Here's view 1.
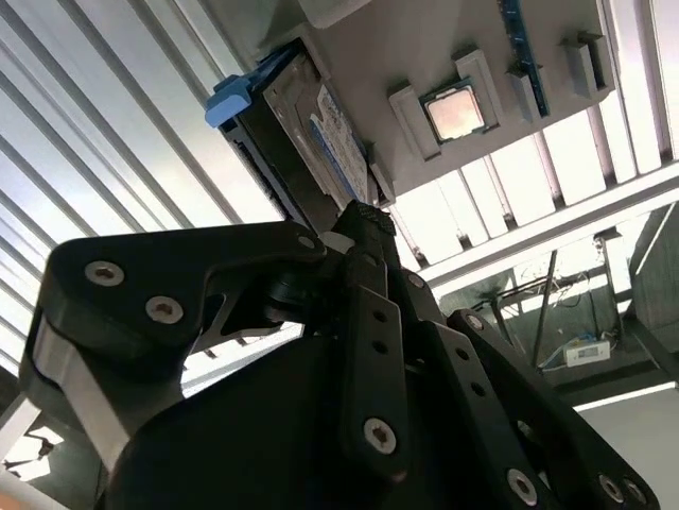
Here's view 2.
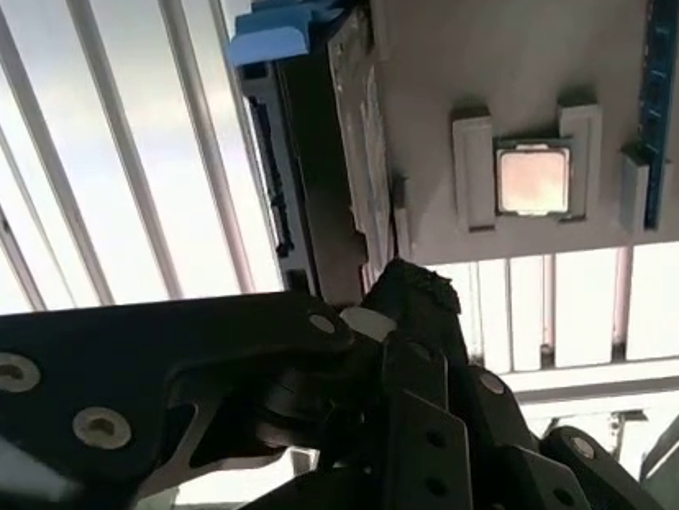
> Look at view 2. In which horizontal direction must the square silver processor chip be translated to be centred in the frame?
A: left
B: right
A
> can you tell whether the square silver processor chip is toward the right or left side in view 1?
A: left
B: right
B
